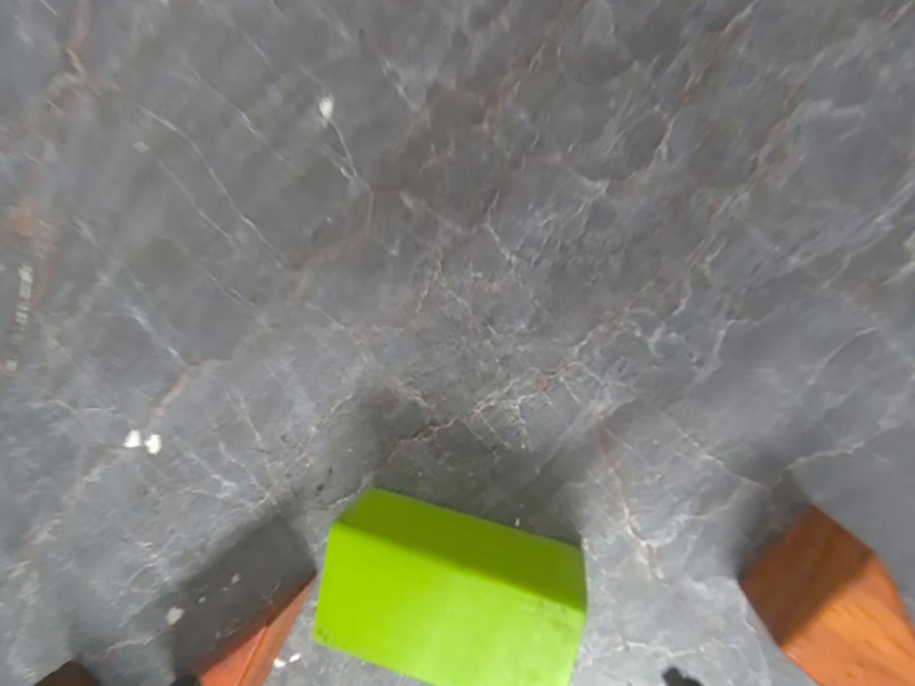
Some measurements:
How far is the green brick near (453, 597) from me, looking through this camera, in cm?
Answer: roughly 12.9 cm
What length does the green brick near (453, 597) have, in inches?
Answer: roughly 2.4 in
